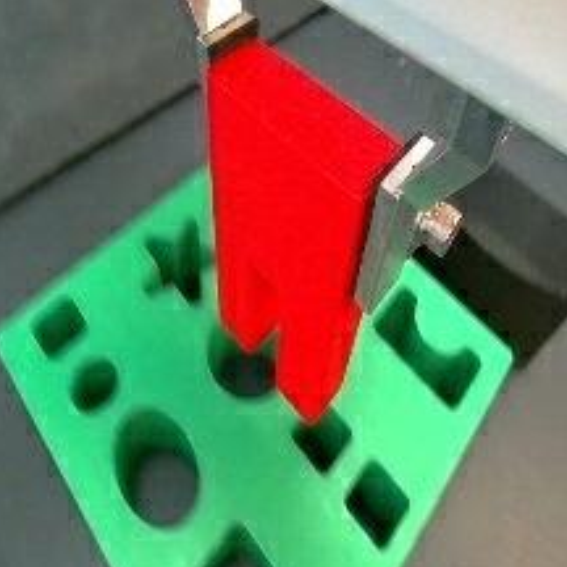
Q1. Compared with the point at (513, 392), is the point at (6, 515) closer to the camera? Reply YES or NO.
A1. YES.

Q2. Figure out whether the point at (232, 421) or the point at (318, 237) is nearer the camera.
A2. The point at (318, 237) sits closer.

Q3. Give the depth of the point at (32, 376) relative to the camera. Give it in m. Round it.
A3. Its depth is about 0.23 m.

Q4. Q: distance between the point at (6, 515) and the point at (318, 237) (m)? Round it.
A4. 0.24 m

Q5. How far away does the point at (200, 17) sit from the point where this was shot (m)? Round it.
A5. The point at (200, 17) sits about 0.13 m away.

